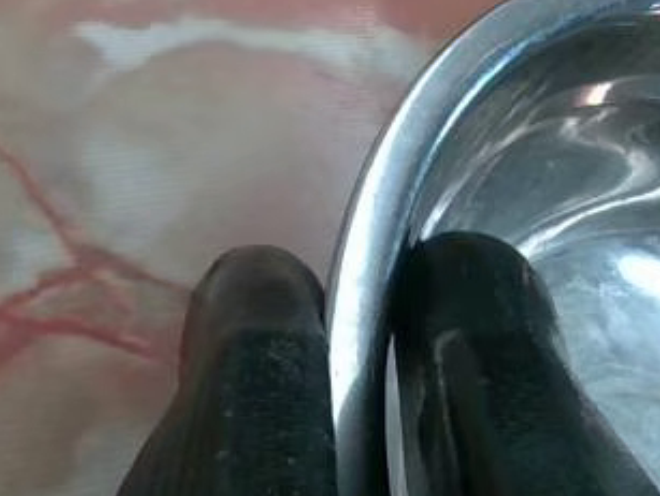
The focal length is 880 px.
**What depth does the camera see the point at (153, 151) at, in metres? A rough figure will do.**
0.15 metres.

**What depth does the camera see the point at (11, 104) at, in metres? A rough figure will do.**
0.15 metres.

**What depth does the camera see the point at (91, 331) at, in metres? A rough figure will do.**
0.13 metres.

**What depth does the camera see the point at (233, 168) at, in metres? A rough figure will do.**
0.15 metres.

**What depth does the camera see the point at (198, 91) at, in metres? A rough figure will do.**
0.16 metres.

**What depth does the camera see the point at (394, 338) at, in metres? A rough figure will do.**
0.09 metres.

